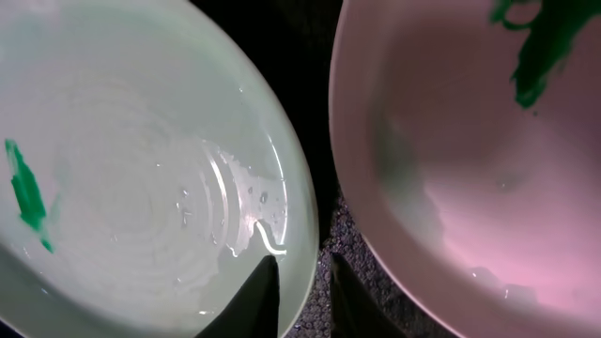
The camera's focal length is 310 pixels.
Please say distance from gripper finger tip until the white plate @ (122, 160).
93 mm
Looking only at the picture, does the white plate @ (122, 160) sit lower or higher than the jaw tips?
higher
